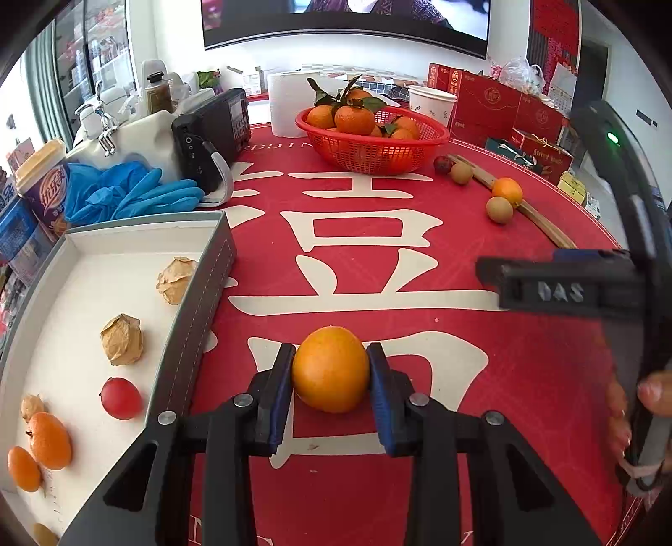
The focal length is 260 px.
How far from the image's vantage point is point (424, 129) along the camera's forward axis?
0.879 ft

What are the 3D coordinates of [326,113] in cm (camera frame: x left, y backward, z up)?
(0.4, -23.2, 18.7)

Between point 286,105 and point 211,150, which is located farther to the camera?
point 286,105

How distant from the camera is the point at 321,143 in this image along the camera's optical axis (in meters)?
0.226

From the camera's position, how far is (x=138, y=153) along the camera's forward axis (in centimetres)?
17.7

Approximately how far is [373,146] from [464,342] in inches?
6.86

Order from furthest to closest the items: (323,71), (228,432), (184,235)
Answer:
(323,71) → (184,235) → (228,432)

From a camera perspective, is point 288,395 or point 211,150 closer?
point 288,395

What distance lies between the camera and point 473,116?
0.969m

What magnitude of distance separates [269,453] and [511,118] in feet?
5.418

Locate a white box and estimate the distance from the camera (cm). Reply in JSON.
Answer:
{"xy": [219, 269], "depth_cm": 14.4}

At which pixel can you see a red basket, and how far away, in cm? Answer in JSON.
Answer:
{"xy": [370, 153], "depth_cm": 21.1}

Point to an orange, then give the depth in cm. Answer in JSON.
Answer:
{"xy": [331, 370], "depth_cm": 9.5}

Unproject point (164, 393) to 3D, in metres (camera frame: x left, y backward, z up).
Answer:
(0.070, -0.087, -0.045)

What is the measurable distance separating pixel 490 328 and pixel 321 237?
0.132m

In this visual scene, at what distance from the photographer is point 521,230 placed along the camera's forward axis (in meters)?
0.201

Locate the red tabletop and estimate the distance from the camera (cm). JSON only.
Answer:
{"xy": [483, 366], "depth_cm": 12.3}

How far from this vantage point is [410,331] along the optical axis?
0.139 metres

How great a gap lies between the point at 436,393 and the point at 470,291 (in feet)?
0.249

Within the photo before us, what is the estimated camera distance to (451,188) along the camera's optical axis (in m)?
0.237

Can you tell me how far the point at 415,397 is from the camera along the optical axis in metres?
0.077
